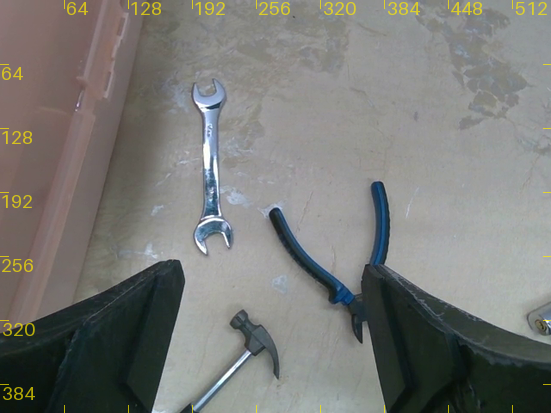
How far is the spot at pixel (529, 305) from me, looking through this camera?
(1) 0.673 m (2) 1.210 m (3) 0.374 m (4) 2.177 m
(3)

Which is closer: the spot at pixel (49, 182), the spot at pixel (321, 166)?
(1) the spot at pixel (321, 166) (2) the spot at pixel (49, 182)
(2)

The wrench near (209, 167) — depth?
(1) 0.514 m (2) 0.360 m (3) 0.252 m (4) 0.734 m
(2)

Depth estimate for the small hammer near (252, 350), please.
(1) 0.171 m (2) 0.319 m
(2)

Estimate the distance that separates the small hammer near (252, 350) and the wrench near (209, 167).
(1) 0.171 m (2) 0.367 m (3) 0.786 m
(1)

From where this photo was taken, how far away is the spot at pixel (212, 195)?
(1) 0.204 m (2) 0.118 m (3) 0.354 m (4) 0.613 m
(3)

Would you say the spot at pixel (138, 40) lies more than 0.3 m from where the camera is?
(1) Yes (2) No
(1)

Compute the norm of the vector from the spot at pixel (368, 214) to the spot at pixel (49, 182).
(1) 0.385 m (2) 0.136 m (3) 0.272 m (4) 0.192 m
(3)

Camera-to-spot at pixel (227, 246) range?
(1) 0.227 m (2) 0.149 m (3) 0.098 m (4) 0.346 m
(4)

